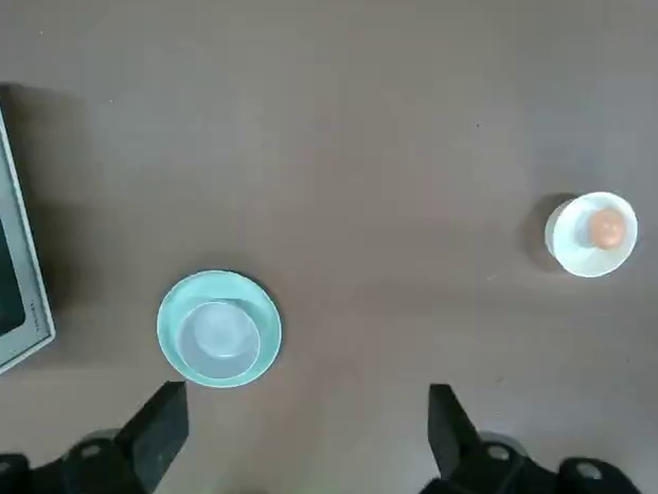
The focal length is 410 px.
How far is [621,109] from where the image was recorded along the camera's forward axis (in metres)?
0.578

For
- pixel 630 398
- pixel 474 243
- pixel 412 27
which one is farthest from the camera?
pixel 630 398

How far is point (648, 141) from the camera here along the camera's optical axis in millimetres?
586

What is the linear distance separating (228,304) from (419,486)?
0.451 meters

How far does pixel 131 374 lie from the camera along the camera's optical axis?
648mm

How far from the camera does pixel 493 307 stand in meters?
0.631

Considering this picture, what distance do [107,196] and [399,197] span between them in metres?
0.424

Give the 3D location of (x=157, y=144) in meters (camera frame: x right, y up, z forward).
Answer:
(-0.242, 0.145, 0.584)

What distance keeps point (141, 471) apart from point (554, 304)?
0.659 metres

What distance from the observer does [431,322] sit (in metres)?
0.635

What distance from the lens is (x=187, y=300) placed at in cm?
61.6

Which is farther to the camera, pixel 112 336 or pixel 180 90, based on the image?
pixel 112 336

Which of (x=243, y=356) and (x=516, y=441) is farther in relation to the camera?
(x=516, y=441)

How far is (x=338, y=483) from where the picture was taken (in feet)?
2.252

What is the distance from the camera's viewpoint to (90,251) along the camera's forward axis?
0.611 meters

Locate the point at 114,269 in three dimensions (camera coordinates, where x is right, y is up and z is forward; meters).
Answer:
(-0.321, -0.034, 0.617)

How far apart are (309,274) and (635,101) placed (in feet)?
1.721

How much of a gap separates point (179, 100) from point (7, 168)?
24.7 cm

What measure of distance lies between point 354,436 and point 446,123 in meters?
0.510

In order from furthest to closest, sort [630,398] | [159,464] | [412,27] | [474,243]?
[630,398], [474,243], [412,27], [159,464]

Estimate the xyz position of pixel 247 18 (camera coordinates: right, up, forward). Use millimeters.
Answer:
(-109, 306, 555)

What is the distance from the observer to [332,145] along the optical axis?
586 millimetres

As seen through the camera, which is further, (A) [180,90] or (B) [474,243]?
(B) [474,243]
